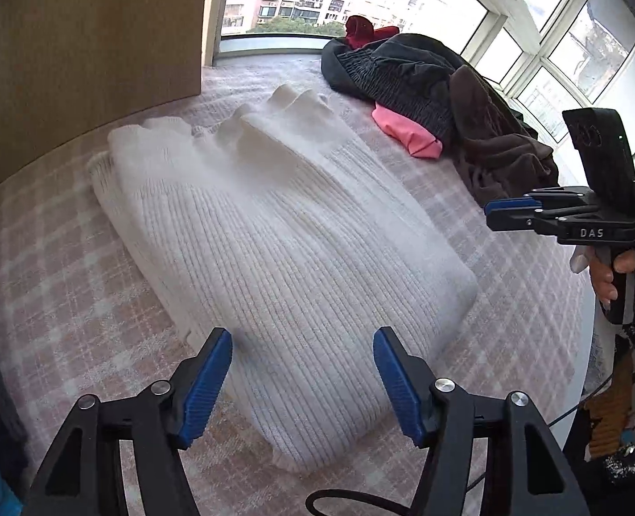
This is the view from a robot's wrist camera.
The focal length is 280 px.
What depth would a depth sensor at the camera report for the folded white sweater at pixel [273, 242]?
(A) 144.9 centimeters
(B) 30.6 centimeters
(C) 66.5 centimeters
(D) 14.0 centimeters
D
What distance is the spot at pixel [444, 72] from the camera at?
(A) 56.8 centimeters
(B) 27.9 centimeters
(C) 115.6 centimeters
(D) 235.0 centimeters
B
Find the distance between the spot at pixel [345, 72] and the camera.
(A) 68.7 centimeters
(B) 100.7 centimeters
(C) 46.9 centimeters
(D) 32.0 centimeters
D
Give me the range from the camera to the spot at pixel [96, 211].
(A) 14.2 centimeters
(B) 23.0 centimeters
(C) 5.4 centimeters
(D) 8.8 centimeters
A
